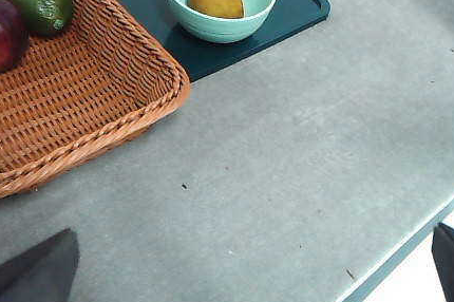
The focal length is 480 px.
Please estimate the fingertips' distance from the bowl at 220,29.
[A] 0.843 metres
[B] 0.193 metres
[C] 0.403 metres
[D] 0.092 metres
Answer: C
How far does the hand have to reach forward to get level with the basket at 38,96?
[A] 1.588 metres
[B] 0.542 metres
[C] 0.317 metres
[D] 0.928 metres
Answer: C
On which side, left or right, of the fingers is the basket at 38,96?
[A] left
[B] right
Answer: A
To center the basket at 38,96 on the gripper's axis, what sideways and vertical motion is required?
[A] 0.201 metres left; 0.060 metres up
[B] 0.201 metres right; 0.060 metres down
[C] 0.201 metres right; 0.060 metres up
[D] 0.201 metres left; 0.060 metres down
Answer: D
